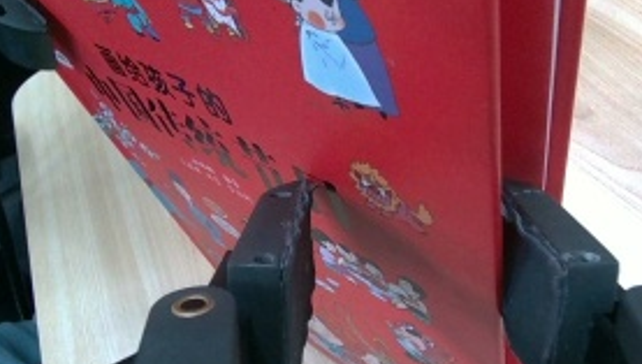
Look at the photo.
The range from the camera to the book at (378,144) is 3.2 in.
The range from the camera to the spot at (441,270) is 3.7 in.
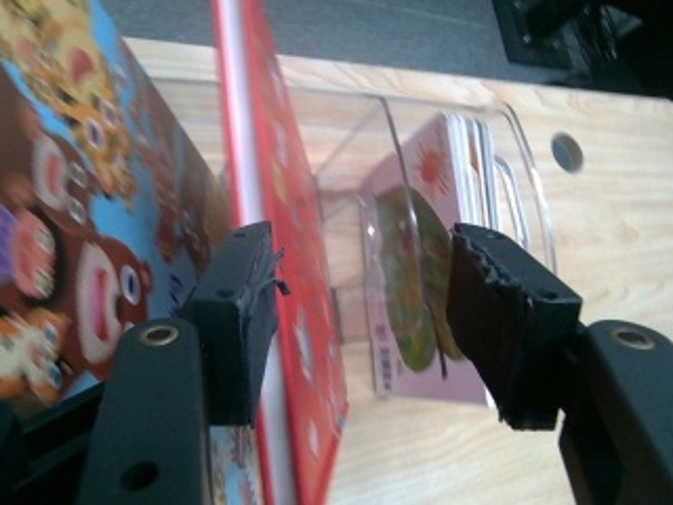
The range from the camera to the rack at (514,158) is 11.6 in.
The range from the camera to the spot at (497,213) is 11.3 in.
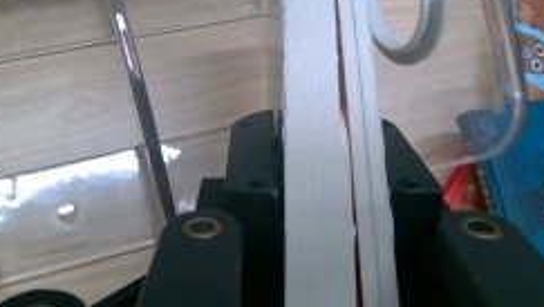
The range from the camera to the spot at (7,209) is 8.4 in.
The range from the camera to the thin white book at (314,101) is 3.3 in.
